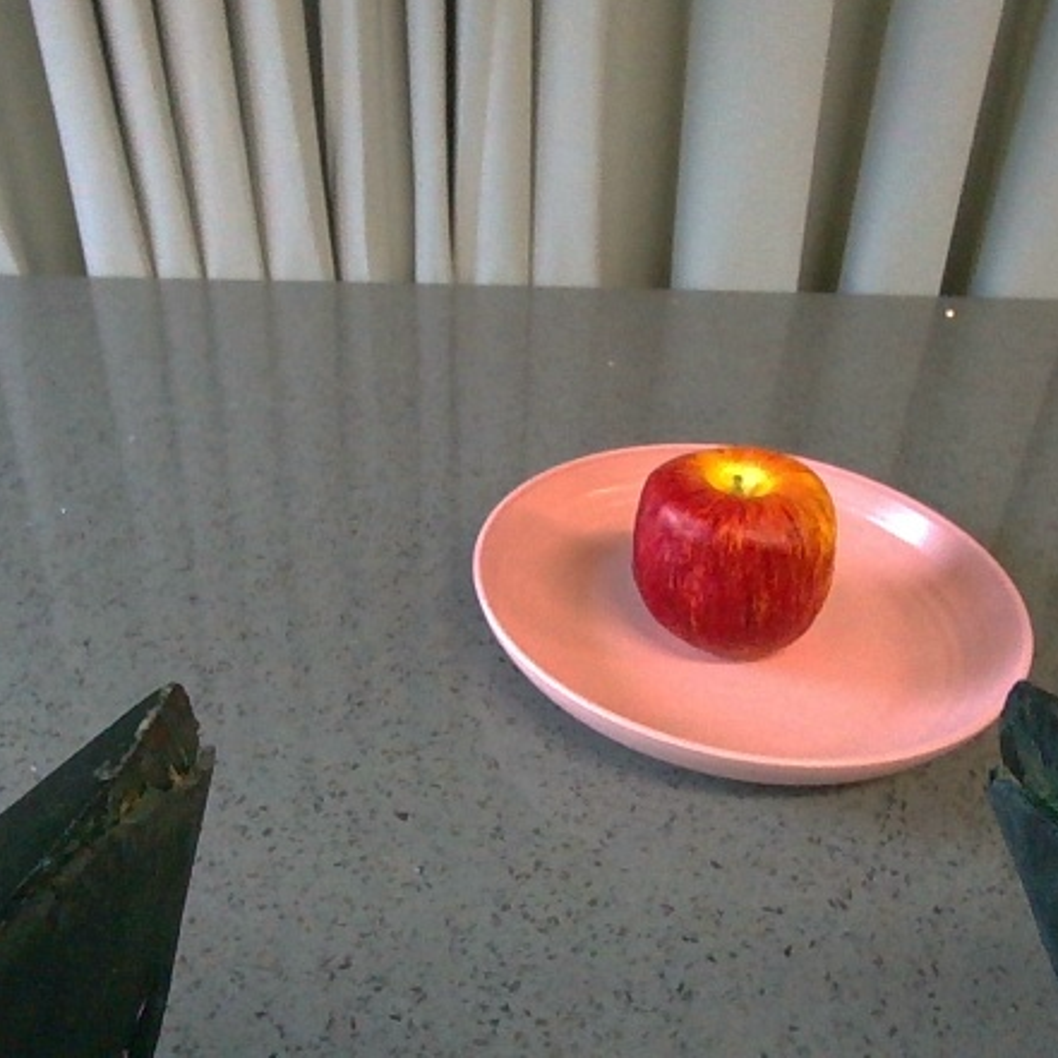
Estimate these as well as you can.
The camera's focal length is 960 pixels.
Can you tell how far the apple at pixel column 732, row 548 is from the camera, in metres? 0.302 metres
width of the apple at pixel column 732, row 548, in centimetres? 6.6 centimetres
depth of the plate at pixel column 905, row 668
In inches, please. 13.2 inches
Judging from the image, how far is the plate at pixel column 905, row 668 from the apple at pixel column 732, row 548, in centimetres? 8.8 centimetres
